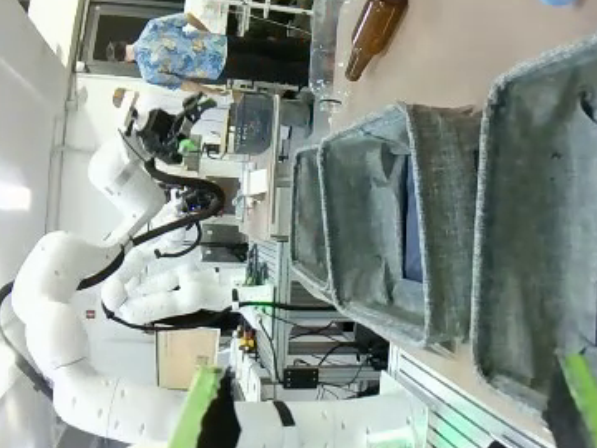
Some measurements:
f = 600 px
Q1. For this image, is the camera closer to point column 344, row 332 or not, when compared with point column 368, row 282? (yes/no)
A1. No.

Q2. Determine whether point column 528, row 409 is positioned at a distance of less than 60 centimetres from the camera. (yes/no)
A2. Yes.

Q3. Is point column 146, row 77 nearer than 200 centimetres to the camera or not? (yes/no)
A3. No.

Q4. Point column 307, row 394 is how far from the camera? Give it in cm. Number only.
A4. 240

